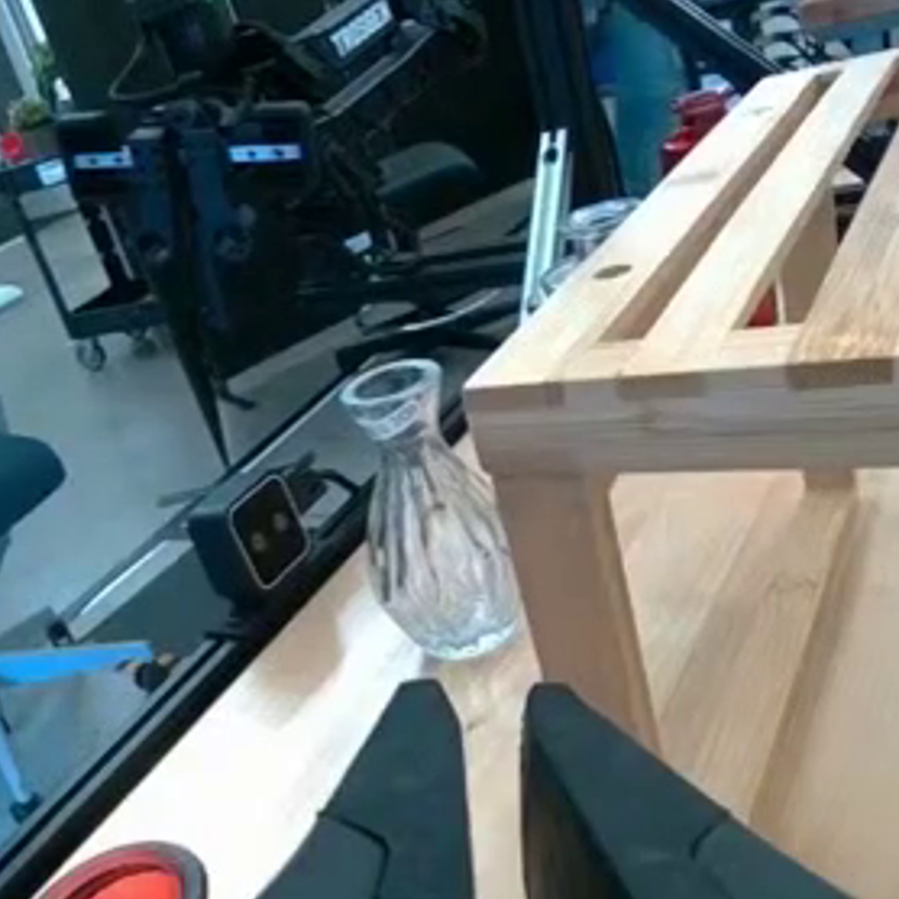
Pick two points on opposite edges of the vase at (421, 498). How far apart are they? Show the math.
True size: about 11.9 cm
Endpoints: (389, 367), (462, 659)
Size in pixels = sqrt((462 - 389)^2 + (659 - 367)^2) = 301 px
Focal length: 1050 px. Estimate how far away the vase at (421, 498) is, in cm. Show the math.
Distance from the camera = focal length * true size / size in pixels = 1050 * 11.9 / 301 = 41.5 cm
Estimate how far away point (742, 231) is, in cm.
23.2
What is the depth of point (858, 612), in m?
0.373
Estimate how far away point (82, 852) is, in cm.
39.6
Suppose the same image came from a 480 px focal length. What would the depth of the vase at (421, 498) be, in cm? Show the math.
Distance from the camera = focal length * true size / size in pixels = 480 * 11.9 / 301 = 19.0 cm
